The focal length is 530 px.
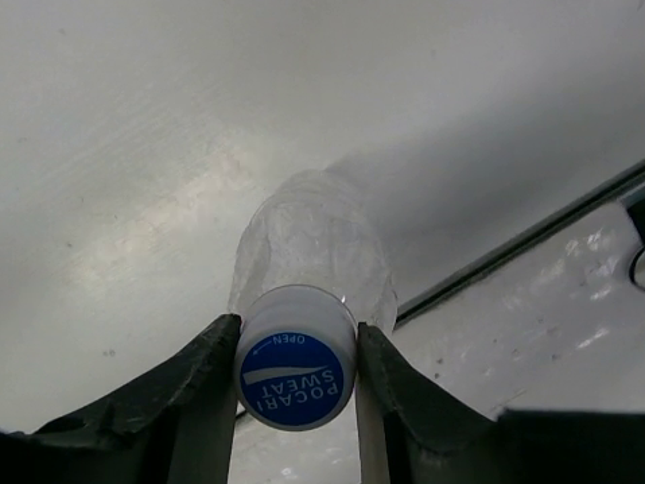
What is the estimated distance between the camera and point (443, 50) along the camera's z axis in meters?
0.356

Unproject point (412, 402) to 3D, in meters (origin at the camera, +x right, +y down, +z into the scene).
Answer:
(0.015, 0.027, 0.086)

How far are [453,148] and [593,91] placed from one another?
10.1 cm

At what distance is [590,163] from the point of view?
367mm

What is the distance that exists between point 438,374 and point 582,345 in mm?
107

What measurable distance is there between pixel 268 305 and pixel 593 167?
0.316 metres

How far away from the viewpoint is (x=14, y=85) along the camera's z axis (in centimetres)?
35.7

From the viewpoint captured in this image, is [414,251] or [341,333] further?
[414,251]

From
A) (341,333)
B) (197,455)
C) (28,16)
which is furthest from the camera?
(28,16)

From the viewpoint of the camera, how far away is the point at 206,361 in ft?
0.350

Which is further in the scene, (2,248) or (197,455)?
(2,248)

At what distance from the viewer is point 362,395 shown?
11.3 centimetres

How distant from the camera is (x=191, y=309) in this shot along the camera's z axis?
0.379 meters

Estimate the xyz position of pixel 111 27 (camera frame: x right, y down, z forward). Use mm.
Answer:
(-139, -140, 353)

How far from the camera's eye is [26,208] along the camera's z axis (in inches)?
14.50

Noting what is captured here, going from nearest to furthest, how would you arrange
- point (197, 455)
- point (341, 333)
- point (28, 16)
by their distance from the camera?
point (197, 455)
point (341, 333)
point (28, 16)

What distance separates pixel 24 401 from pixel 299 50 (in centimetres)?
32.4

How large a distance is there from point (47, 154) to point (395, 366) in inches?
13.35

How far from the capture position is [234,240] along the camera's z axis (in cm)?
37.2

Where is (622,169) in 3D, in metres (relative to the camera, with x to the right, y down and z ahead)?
(0.209, -0.050, 0.368)

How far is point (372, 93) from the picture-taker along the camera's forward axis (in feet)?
1.180

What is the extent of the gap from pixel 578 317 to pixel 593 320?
0.011 meters

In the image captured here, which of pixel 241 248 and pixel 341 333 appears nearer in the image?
pixel 341 333
